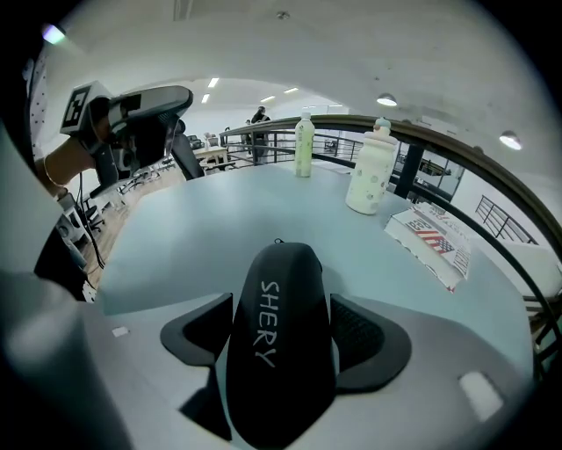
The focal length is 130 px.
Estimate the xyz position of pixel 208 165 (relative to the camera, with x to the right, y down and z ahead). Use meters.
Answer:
(-1.844, -1.586, 2.984)

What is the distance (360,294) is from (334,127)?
0.75 m

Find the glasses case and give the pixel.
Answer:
[281, 325]

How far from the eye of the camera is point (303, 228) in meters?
0.23

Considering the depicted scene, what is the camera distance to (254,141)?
4.288 ft

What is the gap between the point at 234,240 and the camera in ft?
0.68

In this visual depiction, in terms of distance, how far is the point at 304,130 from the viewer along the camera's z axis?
14.26 inches

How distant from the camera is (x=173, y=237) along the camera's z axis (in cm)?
21.0

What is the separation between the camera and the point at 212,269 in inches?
6.41

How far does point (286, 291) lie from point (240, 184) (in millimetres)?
404

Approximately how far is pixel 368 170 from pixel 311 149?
0.841ft

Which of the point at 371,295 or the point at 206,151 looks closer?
the point at 371,295

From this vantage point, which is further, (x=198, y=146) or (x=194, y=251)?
(x=198, y=146)

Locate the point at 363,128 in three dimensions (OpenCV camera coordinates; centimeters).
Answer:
(36.2, -43.4, 44.7)

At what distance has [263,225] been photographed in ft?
0.78

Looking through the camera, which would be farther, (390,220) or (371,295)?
(390,220)

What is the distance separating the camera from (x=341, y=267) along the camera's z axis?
0.17m

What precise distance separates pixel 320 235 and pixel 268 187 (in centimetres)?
23.8
